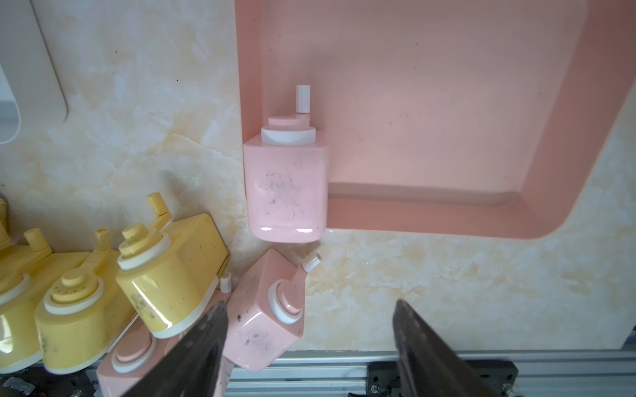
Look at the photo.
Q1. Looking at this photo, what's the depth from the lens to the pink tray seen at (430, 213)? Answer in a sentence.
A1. The pink tray seen at (430, 213) sits 0.213 meters from the camera.

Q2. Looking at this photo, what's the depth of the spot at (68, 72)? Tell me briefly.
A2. The spot at (68, 72) sits 0.189 meters from the camera.

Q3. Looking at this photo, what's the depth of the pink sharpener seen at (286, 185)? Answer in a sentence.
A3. The pink sharpener seen at (286, 185) sits 0.135 meters from the camera.

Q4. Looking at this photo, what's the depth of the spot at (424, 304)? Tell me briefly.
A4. The spot at (424, 304) sits 0.272 meters from the camera.

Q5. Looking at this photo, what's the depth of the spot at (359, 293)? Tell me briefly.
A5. The spot at (359, 293) sits 0.267 meters from the camera.

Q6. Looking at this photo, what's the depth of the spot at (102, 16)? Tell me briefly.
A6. The spot at (102, 16) sits 0.176 meters from the camera.

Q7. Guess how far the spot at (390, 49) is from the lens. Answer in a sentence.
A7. Relative to the camera, the spot at (390, 49) sits at a depth of 0.178 meters.

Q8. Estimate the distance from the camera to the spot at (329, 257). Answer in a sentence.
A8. Along the camera's viewing axis, the spot at (329, 257) is 0.249 meters out.

